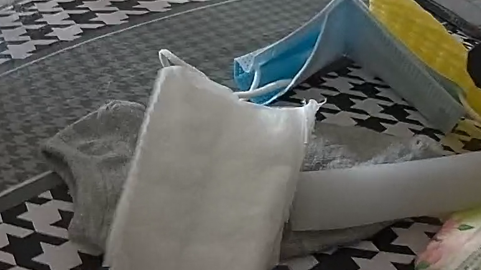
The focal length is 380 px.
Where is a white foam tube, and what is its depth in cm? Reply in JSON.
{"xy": [408, 192], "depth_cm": 13.1}
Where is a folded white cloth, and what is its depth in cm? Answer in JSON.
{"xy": [209, 192], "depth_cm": 11.4}
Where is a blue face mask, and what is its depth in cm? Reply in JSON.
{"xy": [290, 55], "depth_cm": 17.8}
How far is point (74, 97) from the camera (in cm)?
20.1
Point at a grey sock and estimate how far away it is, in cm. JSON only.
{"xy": [91, 167], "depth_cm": 15.0}
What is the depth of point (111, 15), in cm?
26.9
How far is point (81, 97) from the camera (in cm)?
20.1
